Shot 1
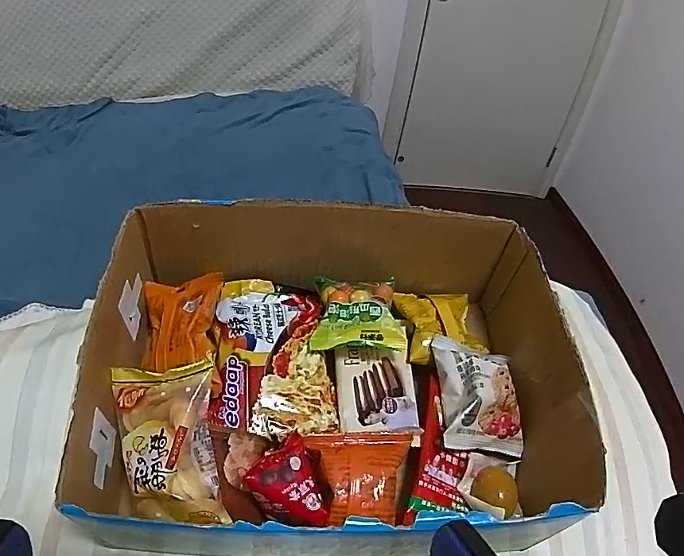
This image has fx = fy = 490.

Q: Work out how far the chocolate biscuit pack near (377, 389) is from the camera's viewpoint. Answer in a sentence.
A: The chocolate biscuit pack near (377, 389) has a depth from the camera of 37.5 cm.
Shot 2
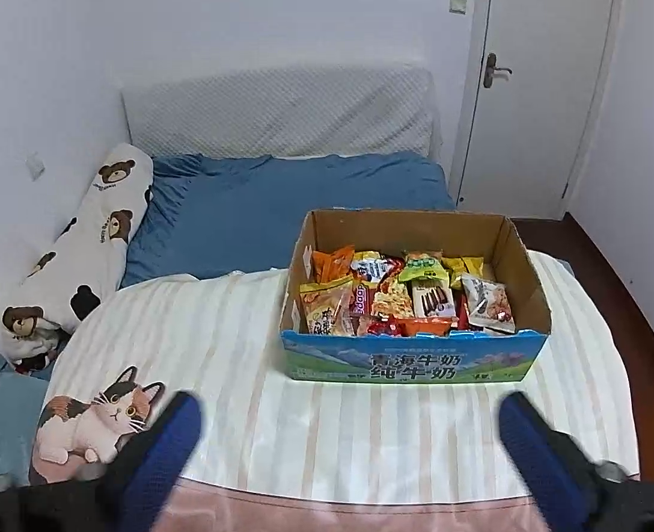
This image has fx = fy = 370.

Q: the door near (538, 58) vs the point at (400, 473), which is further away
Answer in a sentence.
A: Of the door near (538, 58) and the point at (400, 473), the more remote from the camera is the door near (538, 58).
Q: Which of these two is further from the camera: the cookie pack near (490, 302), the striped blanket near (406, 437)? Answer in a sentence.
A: Ranking the cookie pack near (490, 302) and the striped blanket near (406, 437) by depth, the farther comes out as the cookie pack.
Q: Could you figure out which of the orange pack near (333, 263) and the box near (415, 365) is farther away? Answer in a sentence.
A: Ranking the orange pack near (333, 263) and the box near (415, 365) by depth, the farther comes out as the orange pack.
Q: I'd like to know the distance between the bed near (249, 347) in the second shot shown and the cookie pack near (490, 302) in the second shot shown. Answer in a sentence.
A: The real-world distance between the bed near (249, 347) in the second shot shown and the cookie pack near (490, 302) in the second shot shown is approximately 35.8 cm.
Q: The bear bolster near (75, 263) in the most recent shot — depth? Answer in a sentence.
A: The distance from the camera to the bear bolster near (75, 263) in the most recent shot is 102.7 cm.
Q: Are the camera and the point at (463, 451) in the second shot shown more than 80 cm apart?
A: Nope.
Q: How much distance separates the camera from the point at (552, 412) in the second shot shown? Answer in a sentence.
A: Judging by eye, the point at (552, 412) in the second shot shown is 40.5 cm from the camera.
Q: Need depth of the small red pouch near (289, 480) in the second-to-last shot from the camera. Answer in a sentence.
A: The camera depth at the small red pouch near (289, 480) in the second-to-last shot is 28.8 cm.
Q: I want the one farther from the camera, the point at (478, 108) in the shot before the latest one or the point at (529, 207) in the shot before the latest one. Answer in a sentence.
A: Checking the point at (478, 108) in the shot before the latest one against the point at (529, 207) in the shot before the latest one, the farther from the camera turns out to be the point at (529, 207) in the shot before the latest one.
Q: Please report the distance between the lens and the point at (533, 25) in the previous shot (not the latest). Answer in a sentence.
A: Seen from the camera, the point at (533, 25) in the previous shot (not the latest) lies at a depth of 159.9 cm.
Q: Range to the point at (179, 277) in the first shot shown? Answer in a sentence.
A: The estimated depth of the point at (179, 277) in the first shot shown from the camera is 42.7 cm.
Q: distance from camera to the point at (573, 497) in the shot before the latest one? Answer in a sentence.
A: The camera depth at the point at (573, 497) in the shot before the latest one is 28.8 cm.
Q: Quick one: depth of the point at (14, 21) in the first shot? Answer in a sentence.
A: The distance from the camera to the point at (14, 21) in the first shot is 110.6 cm.
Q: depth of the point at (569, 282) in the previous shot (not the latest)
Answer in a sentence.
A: The point at (569, 282) in the previous shot (not the latest) is at a depth of 186.8 cm.
